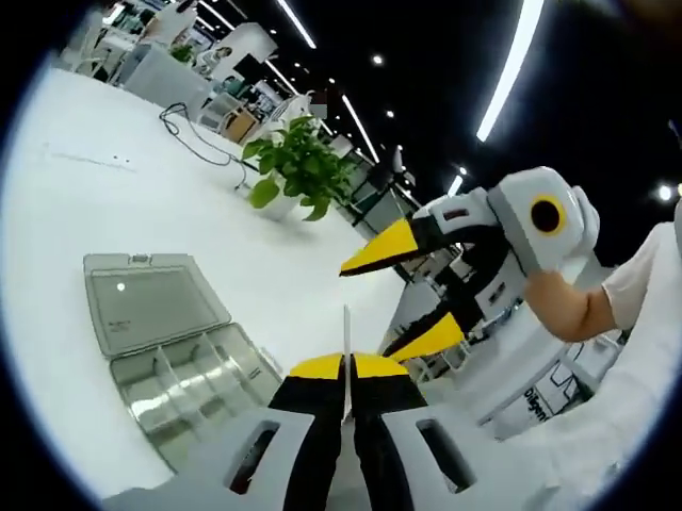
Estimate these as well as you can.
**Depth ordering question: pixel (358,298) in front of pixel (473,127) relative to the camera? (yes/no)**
yes

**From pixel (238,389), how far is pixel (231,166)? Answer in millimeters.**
788 mm

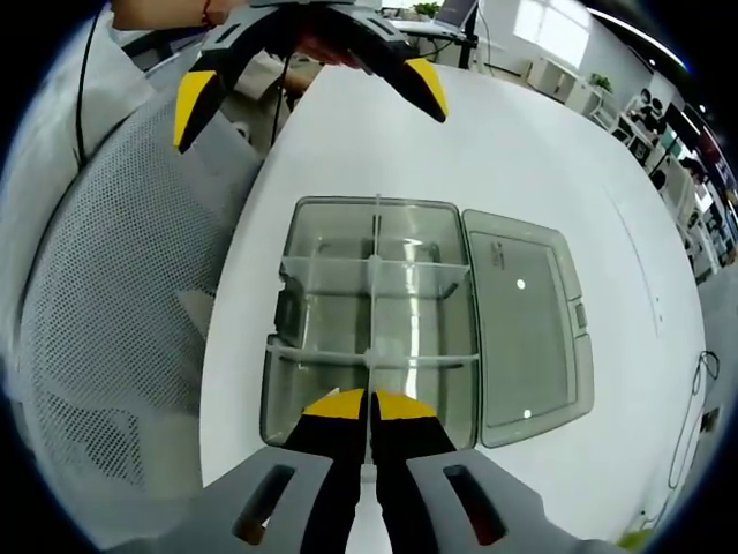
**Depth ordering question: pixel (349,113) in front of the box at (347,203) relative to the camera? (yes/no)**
no

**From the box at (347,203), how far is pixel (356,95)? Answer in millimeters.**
320 mm

